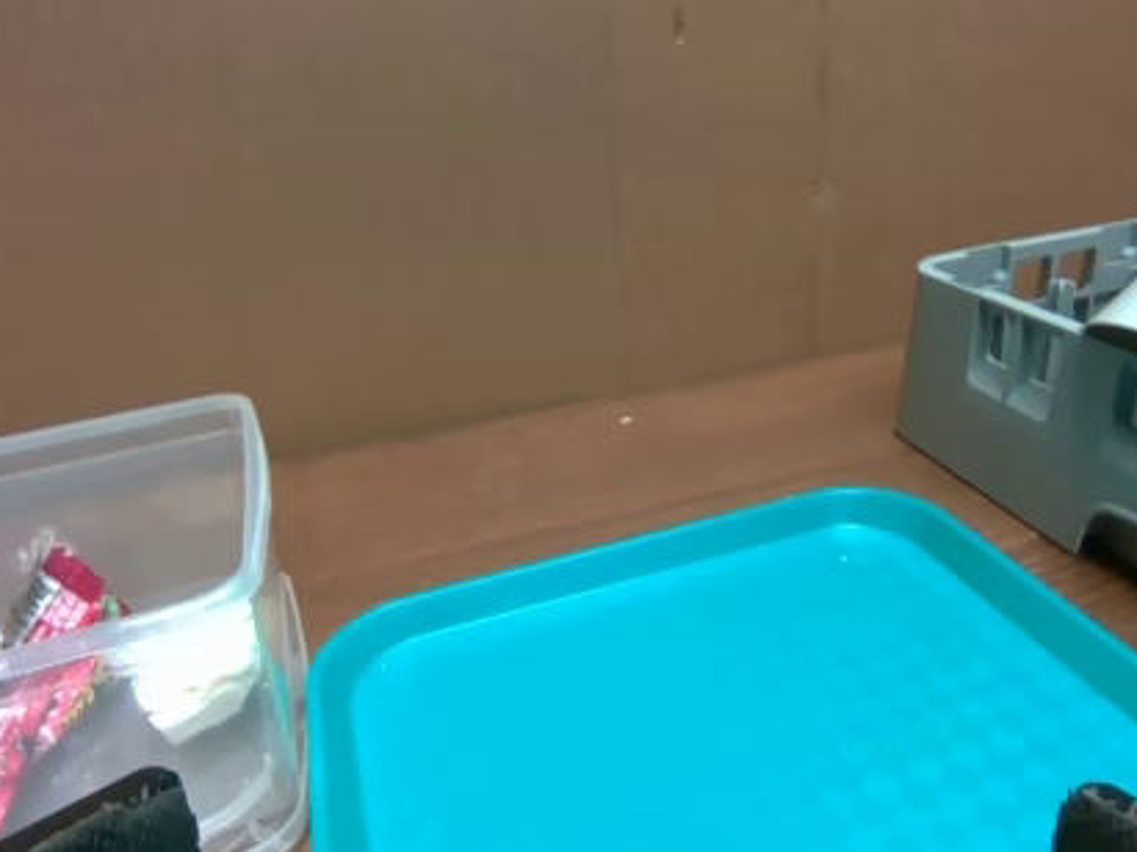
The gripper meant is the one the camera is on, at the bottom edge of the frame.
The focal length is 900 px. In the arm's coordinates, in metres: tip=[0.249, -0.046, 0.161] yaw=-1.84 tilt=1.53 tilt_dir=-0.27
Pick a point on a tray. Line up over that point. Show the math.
Tray: pixel (709, 748)
Where the gripper would land: below the image
Error right in the image ≈ 0.021 m
Error up in the image ≈ 0.184 m
Image right, in the arm's axes = (cos(yaw), sin(yaw)) = (cos(-1.84), sin(-1.84)) = (-0.266, -0.964)
Image up, in the arm's axes = (-sin(yaw), cos(yaw)) = (0.964, -0.266)
Move = error right × image right + error up × image up = 0.021 × (-0.266, -0.964) + 0.184 × (0.964, -0.266) = (0.172, -0.069) m
Target = tip + move = (0.249, -0.046) + (0.172, -0.069) = (0.421, -0.115) m
Length of the move = √(0.172² + (-0.069)²) = 0.185 m
Lined up already (within 0.02 m)? 0.185 ≥ 0.02, so no
